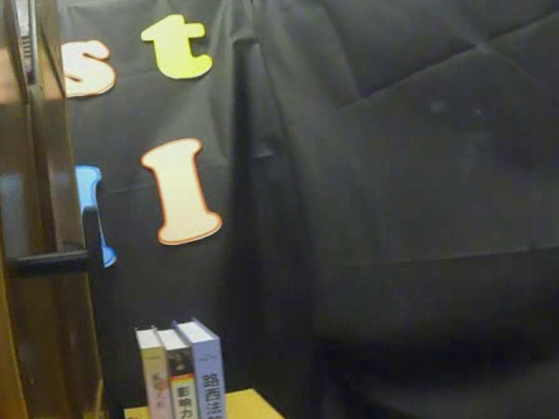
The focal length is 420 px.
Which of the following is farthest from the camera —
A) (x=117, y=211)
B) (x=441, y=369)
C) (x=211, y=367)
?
(x=117, y=211)

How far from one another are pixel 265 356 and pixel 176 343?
0.608 meters

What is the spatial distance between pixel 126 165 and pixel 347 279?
2.118 ft

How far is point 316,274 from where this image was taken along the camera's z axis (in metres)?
0.949

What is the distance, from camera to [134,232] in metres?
0.976

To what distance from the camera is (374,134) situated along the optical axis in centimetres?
80.8

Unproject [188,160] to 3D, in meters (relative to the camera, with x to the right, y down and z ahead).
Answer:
(-0.235, -0.146, 1.043)

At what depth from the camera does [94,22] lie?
109.3 cm

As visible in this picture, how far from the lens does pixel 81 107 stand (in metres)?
1.011

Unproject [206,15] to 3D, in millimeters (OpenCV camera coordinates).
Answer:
(-175, -718, 1182)

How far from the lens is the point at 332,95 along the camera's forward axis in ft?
2.966

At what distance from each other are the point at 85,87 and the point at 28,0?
2.418 ft

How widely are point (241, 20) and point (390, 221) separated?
2.775ft

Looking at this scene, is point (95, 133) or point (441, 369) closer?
point (441, 369)

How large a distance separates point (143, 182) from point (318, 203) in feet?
1.496

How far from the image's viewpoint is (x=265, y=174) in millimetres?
1065

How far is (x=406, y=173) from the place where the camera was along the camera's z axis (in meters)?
0.742

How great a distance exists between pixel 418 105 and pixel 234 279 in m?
0.639

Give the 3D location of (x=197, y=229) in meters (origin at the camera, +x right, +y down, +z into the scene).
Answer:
(-0.207, 0.056, 1.007)

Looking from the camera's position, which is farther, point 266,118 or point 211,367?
point 266,118

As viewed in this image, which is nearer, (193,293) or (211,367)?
(211,367)

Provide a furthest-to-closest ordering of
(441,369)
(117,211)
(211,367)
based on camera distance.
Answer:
(117,211)
(441,369)
(211,367)

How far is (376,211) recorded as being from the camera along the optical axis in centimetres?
80.4
